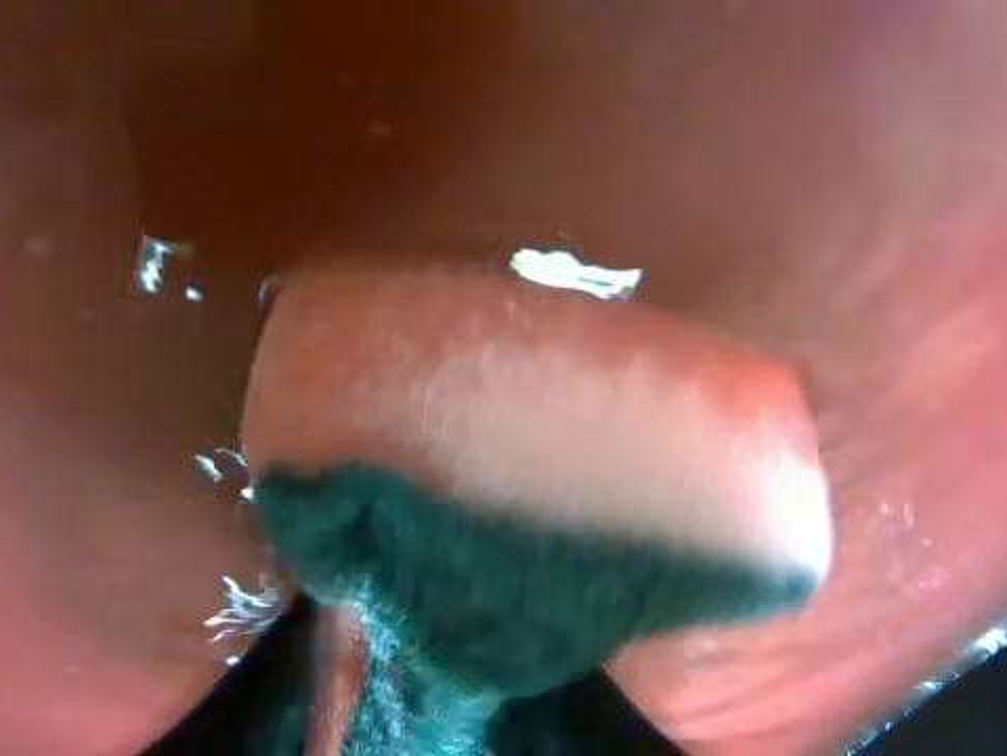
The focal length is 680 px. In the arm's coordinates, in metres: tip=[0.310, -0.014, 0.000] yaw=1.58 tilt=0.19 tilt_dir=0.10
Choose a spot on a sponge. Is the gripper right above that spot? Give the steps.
Sponge: at (542, 484)
Where the gripper would land: (413, 604)
Error right in the image: about 0.013 m
Error up in the image: about 0.035 m
Image right, in the arm's axes = (cos(yaw), sin(yaw)) = (cos(1.58), sin(1.58)) = (-0.009, 1.000)
Image up, in the arm's axes = (-sin(yaw), cos(yaw)) = (-1.000, -0.009)
Move = error right * image right + error up * image up = 0.013 * (-0.009, 1.000) + 0.035 * (-1.000, -0.009) = (-0.035, 0.013) m
Goal = tip + move = (0.310, -0.014) + (-0.035, 0.013) = (0.275, -0.001) m
Distance to move = sqrt((-0.035)^2 + 0.013^2) = 0.037 m
Lined up (within 0.02 m)? 0.037 >= 0.02, so no
